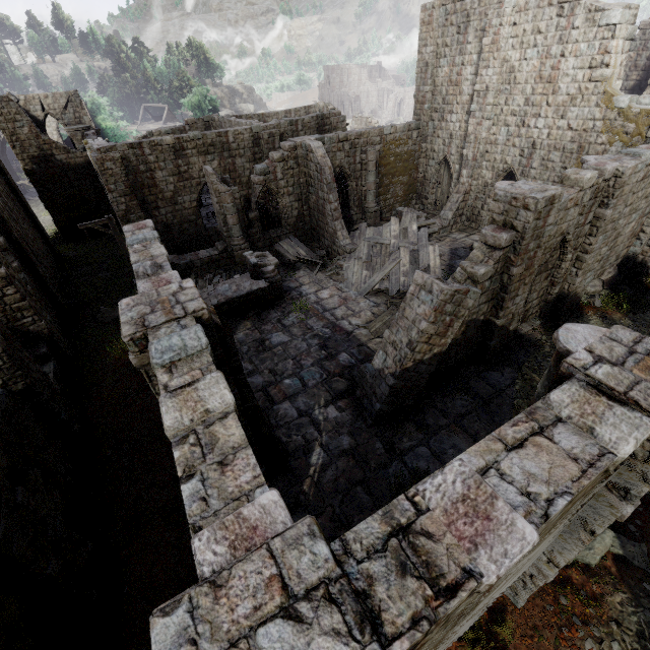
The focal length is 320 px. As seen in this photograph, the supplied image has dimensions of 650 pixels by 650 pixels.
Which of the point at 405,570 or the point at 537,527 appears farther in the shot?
the point at 537,527

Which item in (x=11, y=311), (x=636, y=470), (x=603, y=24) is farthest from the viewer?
(x=603, y=24)

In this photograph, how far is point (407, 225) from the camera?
18.6m

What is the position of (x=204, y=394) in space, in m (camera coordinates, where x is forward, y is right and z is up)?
(3.82, -1.41, -0.82)

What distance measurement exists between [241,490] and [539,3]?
75.8ft

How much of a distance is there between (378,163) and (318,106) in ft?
45.8

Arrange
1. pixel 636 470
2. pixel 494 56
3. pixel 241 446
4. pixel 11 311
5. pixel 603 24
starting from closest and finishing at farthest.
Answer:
pixel 241 446 < pixel 636 470 < pixel 11 311 < pixel 603 24 < pixel 494 56

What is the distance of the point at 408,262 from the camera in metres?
16.8

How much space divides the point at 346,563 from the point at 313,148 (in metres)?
19.4

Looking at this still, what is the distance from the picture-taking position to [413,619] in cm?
221

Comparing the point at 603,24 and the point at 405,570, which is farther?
the point at 603,24

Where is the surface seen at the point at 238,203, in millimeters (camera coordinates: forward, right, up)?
(18688, -4993, 6979)

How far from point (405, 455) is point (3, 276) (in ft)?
48.0

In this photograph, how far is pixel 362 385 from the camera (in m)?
10.9

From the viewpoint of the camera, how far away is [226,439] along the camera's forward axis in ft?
11.2

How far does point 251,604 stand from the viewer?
2.28 m

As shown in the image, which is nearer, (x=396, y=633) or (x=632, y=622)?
(x=396, y=633)

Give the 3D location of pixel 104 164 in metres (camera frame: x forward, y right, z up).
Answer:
(17.58, -11.95, 8.71)

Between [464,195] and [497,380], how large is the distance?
14.5 m

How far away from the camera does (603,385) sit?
363 centimetres

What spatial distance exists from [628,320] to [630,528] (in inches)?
369

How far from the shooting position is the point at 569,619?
6414 millimetres

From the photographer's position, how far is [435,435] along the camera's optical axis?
995 cm
